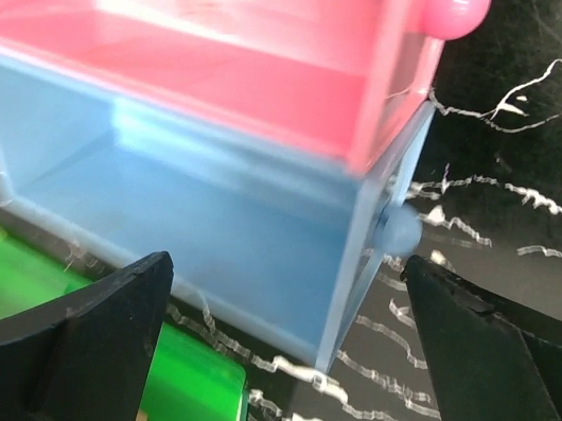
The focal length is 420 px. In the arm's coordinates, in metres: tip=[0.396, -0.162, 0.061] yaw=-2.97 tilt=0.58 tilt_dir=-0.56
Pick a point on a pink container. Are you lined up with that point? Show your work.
Pink container: at (303, 50)
Going straight down, the gripper lands at: (338, 204)
Offset right in the image ≈ -0.020 m
Offset up in the image ≈ 0.065 m
Image right, in the arm's axes = (cos(yaw), sin(yaw)) = (cos(-2.97), sin(-2.97)) = (-0.985, -0.171)
Image up, in the arm's axes = (-sin(yaw), cos(yaw)) = (0.171, -0.985)
Move = offset right * image right + offset up * image up = -0.020 * (-0.985, -0.171) + 0.065 * (0.171, -0.985) = (0.031, -0.061) m
Target = tip + move = (0.396, -0.162) + (0.031, -0.061) = (0.427, -0.223) m
Distance to move = sqrt(0.031^2 + (-0.061)^2) = 0.068 m
Lined up (within 0.02 m)? 0.068 >= 0.02, so no
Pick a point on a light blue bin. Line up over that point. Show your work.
Light blue bin: at (269, 231)
Going straight down, the gripper lands at: (338, 204)
Offset right in the image ≈ -0.026 m
Offset up in the image ≈ -0.012 m
Image right, in the arm's axes = (cos(yaw), sin(yaw)) = (cos(-2.97), sin(-2.97)) = (-0.985, -0.171)
Image up, in the arm's axes = (-sin(yaw), cos(yaw)) = (0.171, -0.985)
Move = offset right * image right + offset up * image up = -0.026 * (-0.985, -0.171) + (-0.012) * (0.171, -0.985) = (0.024, 0.016) m
Target = tip + move = (0.396, -0.162) + (0.024, 0.016) = (0.420, -0.146) m
Distance to move = sqrt(0.024^2 + 0.016^2) = 0.029 m
Already lined up (within 0.02 m)? 0.029 >= 0.02, so no
